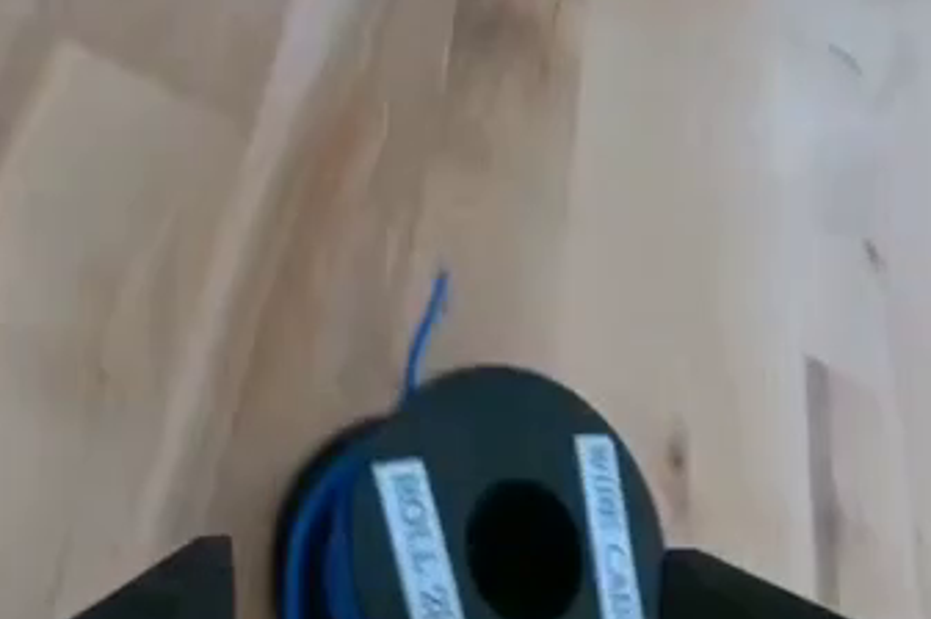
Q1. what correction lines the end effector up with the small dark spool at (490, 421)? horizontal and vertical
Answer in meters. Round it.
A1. Right: 0.01 metres, up: 0.00 metres.

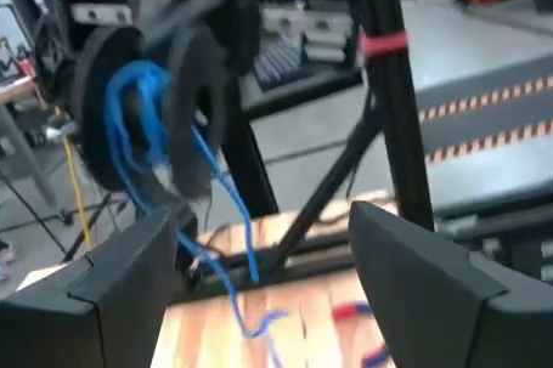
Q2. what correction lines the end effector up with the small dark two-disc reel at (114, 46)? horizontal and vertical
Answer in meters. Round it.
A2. Left: 0.05 metres, up: 0.04 metres.

